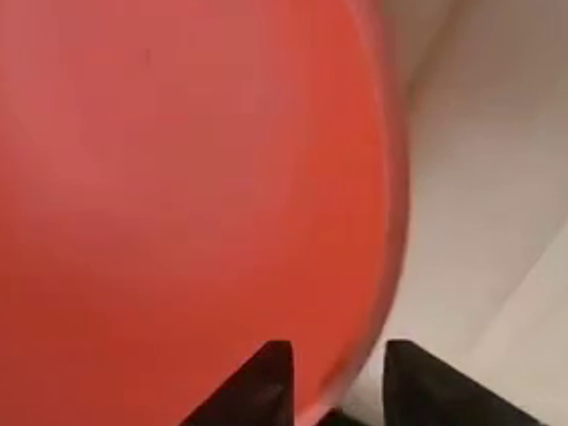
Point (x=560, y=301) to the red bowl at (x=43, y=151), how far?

5.6 inches

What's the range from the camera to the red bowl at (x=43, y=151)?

7.2 inches

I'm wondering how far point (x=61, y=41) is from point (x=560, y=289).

5.5 inches

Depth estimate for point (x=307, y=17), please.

5.8 inches

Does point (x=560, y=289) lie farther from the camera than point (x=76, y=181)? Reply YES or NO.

NO

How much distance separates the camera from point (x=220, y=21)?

6.2 inches

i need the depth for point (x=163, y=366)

6.6 inches

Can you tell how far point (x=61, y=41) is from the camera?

6.8 inches

